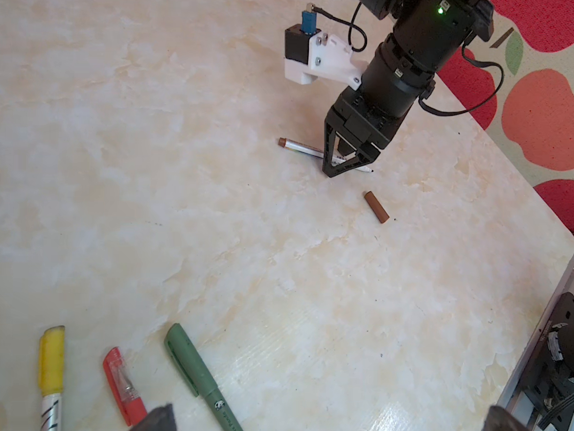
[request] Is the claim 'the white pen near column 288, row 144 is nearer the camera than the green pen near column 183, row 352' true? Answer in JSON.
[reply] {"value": "no"}
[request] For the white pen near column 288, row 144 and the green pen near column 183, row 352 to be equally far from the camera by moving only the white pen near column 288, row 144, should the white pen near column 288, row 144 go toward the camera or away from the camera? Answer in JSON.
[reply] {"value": "toward the camera"}
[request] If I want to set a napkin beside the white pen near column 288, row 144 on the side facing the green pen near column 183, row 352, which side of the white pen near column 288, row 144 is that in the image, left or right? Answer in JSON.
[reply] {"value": "left"}
